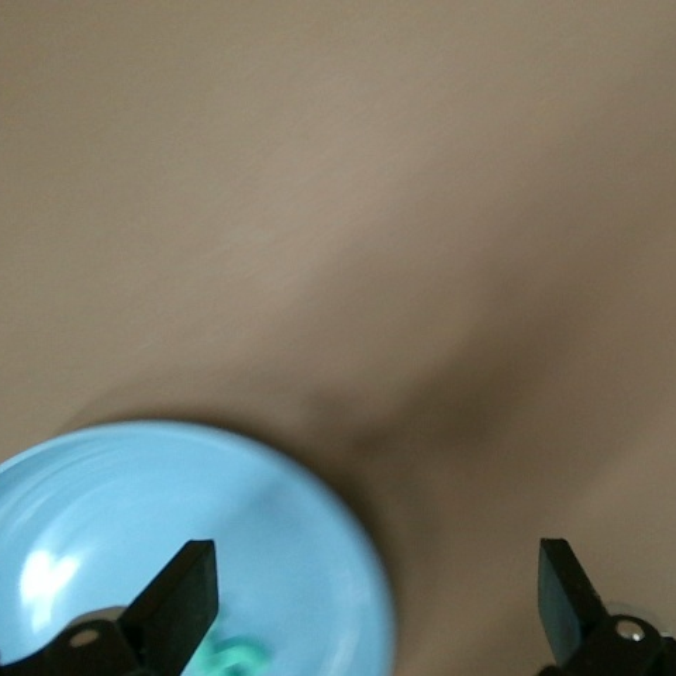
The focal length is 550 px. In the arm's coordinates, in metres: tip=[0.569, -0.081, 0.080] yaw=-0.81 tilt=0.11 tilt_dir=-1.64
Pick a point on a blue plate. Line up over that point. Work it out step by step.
Blue plate: pixel (73, 524)
Where the gripper would land: (377, 448)
Offset right in the image ≈ -0.134 m
Offset up in the image ≈ -0.025 m
Image right, in the arm's axes = (cos(yaw), sin(yaw)) = (cos(-0.81), sin(-0.81)) = (0.689, -0.724)
Image up, in the arm's axes = (-sin(yaw), cos(yaw)) = (0.724, 0.689)
Move = offset right · image right + offset up · image up = -0.134 · (0.689, -0.724) + (-0.025) · (0.724, 0.689) = (-0.110, 0.080) m
New position = tip + move = (0.569, -0.081) + (-0.110, 0.080) = (0.459, -0.001) m
Distance to move = √((-0.110)² + 0.080²) = 0.136 m
Lined up before the move (within 0.02 m)? 0.136 ≥ 0.02, so no
